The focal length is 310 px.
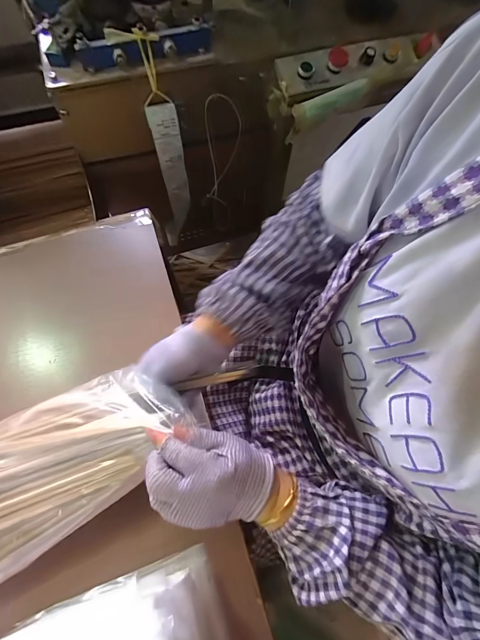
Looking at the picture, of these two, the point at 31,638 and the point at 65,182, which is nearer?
the point at 31,638

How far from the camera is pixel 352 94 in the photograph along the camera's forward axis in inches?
22.85

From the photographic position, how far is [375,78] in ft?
1.911

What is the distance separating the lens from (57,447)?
32.2 cm

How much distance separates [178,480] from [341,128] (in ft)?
2.387

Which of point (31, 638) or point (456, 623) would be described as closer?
point (456, 623)

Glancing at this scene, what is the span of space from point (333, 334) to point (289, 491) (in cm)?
15.7

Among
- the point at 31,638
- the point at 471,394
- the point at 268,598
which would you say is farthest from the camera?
the point at 268,598

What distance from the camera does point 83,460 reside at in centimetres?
32.1

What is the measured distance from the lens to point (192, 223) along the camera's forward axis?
0.864 meters

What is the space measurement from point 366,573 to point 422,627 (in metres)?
0.048

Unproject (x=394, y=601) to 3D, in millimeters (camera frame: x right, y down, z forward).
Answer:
(127, 232, 252)

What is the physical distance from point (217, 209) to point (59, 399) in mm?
646

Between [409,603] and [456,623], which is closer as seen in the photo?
[456,623]

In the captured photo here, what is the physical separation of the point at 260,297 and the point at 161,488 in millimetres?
207

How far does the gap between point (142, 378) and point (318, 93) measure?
1.955ft

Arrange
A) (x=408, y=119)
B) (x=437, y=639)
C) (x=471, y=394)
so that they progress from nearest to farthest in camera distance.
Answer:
(x=471, y=394), (x=408, y=119), (x=437, y=639)

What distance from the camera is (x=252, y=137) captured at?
2.074 ft

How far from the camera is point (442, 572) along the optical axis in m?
0.257

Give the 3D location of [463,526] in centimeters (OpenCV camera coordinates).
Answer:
(14.0, 13.0, 19.2)

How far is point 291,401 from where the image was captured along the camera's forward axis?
0.471 meters

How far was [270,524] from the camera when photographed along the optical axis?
284 mm

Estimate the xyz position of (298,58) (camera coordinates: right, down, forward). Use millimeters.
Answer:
(107, -483, 565)
